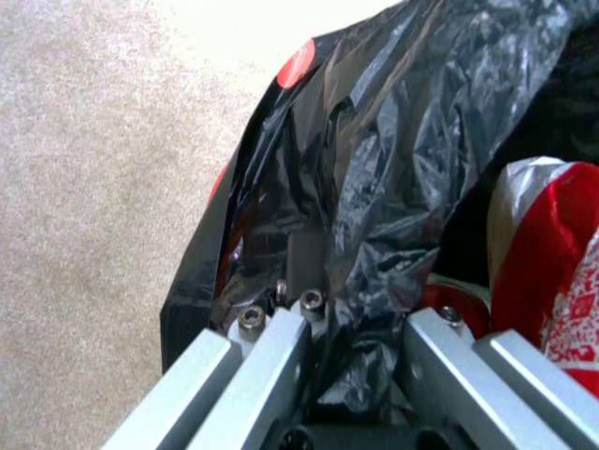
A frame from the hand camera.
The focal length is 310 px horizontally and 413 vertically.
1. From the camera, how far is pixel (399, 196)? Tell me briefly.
The distance from the camera to pixel (399, 196) is 8.8 cm.
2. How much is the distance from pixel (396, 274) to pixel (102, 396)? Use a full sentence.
A string stretched from pixel (396, 274) to pixel (102, 396) would measure 35.7 cm.
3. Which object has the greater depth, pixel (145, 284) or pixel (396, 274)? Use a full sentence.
Out of pixel (145, 284) and pixel (396, 274), the one further from the camera is pixel (145, 284).
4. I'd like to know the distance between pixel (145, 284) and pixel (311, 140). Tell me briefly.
Going straight from pixel (145, 284) to pixel (311, 140) covers 33.2 cm.
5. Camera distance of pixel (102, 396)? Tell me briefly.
The camera sees pixel (102, 396) at a depth of 32.1 cm.
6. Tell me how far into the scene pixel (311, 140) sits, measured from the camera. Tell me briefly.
Measured from the camera, pixel (311, 140) is 12.4 cm away.
